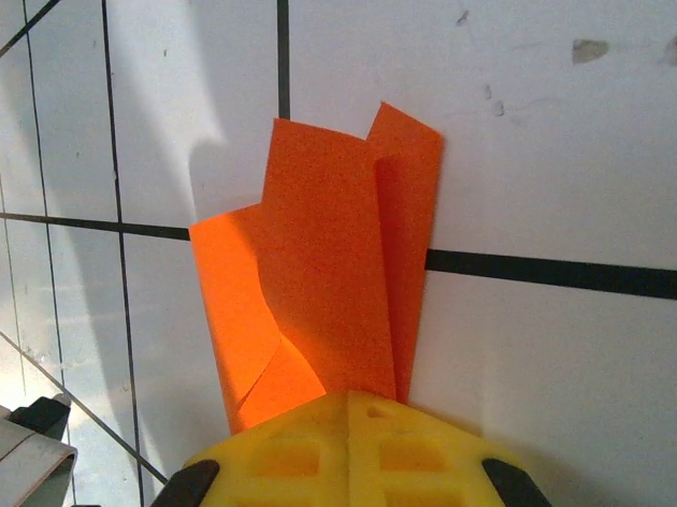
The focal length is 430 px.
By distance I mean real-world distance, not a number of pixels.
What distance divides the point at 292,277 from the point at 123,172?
0.105 meters

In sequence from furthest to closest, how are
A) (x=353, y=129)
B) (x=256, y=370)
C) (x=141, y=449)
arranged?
(x=141, y=449) → (x=256, y=370) → (x=353, y=129)

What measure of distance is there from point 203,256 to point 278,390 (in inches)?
1.74

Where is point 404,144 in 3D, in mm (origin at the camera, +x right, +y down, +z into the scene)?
(12, -20, 78)

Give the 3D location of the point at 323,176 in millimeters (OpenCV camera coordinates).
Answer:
(-3, -15, 86)

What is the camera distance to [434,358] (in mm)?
80

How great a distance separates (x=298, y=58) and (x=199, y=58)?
0.042 meters

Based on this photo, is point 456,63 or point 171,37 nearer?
point 456,63

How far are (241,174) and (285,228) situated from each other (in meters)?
0.029

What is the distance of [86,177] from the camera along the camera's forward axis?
0.188 meters

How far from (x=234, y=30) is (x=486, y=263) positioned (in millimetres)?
87

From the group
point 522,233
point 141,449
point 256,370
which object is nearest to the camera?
point 522,233

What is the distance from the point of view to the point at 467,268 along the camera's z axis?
74mm

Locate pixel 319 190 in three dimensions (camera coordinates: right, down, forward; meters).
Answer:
(-0.004, -0.013, 0.087)

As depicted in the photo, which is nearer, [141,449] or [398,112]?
[398,112]

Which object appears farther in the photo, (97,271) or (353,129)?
(97,271)

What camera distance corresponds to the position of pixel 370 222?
0.082m

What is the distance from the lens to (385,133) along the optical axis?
0.081m

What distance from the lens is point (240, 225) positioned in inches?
4.38

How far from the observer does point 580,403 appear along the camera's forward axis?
0.064 meters

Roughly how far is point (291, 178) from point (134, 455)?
16.3 centimetres

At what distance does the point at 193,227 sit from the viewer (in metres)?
0.124

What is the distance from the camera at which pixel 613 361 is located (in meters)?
0.061
